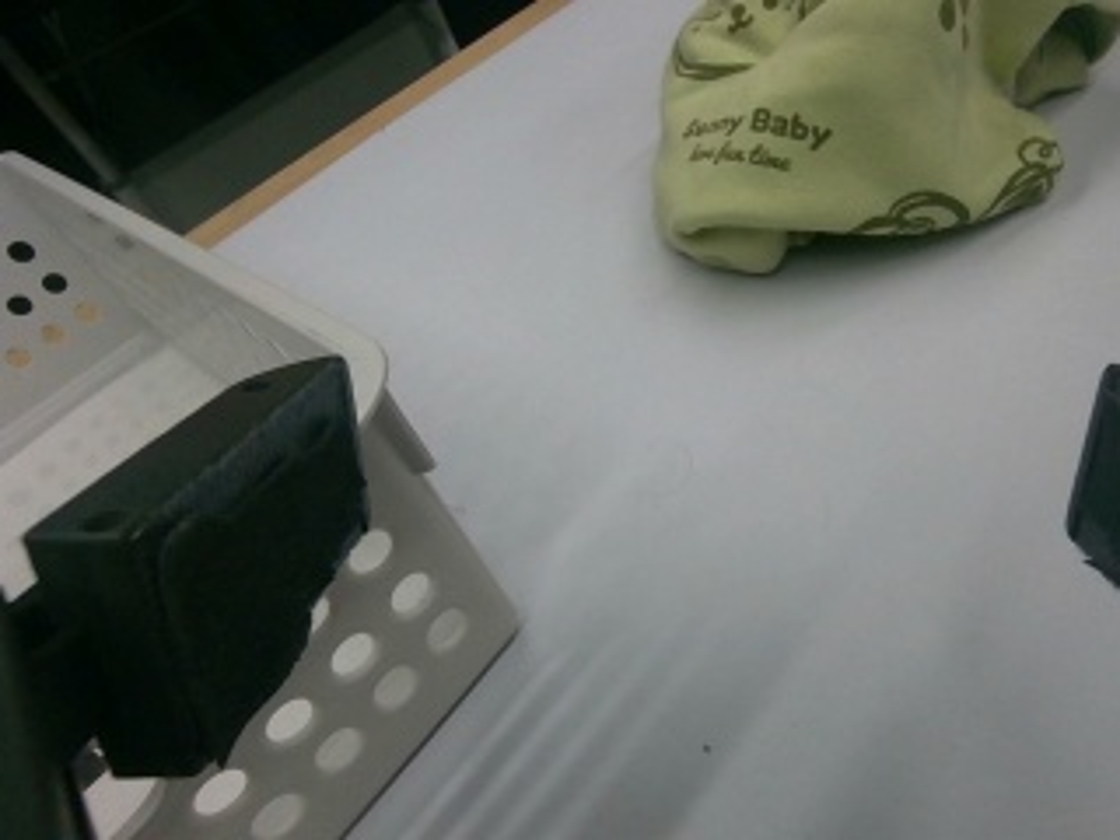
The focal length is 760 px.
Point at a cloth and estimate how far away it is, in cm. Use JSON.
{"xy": [866, 120], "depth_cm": 20.2}
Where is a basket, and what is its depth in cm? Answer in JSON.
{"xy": [428, 579], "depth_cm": 14.9}
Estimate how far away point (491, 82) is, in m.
0.44
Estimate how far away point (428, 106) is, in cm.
43.4
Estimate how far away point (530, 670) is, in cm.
16.8
